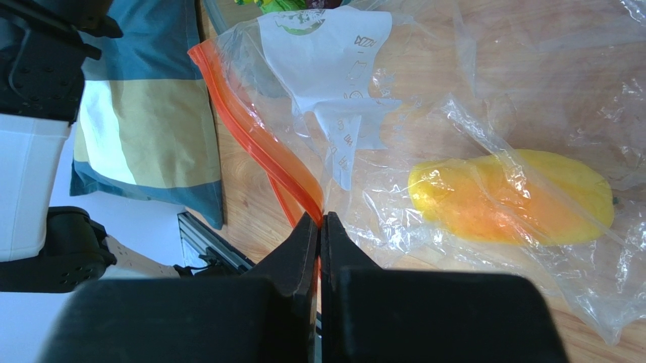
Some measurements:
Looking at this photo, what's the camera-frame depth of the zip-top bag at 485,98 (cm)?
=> 24.5 centimeters
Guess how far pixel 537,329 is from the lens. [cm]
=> 3.0 centimeters
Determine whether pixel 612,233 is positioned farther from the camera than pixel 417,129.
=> No
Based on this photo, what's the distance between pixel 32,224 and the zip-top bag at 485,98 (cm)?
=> 43.4 centimeters
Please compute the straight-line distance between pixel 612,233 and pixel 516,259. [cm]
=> 6.6 centimeters
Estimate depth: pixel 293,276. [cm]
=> 7.7 centimeters
